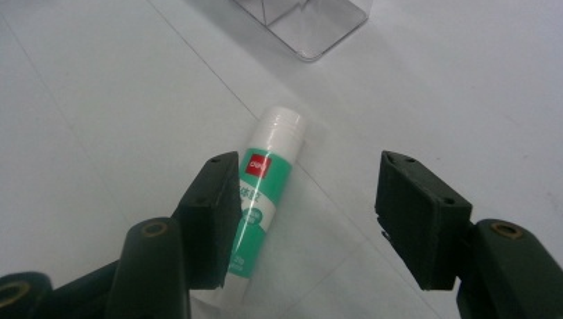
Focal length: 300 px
Is the glue stick at (262, 200) more remote from the camera than the point at (304, 201)? Reply YES or NO.
NO

Say whether the point at (455, 242) sits closer to the lens than the point at (114, 237) does. Reply YES or NO.
YES

How far is the point at (293, 296) from the glue stick at (262, 200)? Give it in metres.
~0.050m

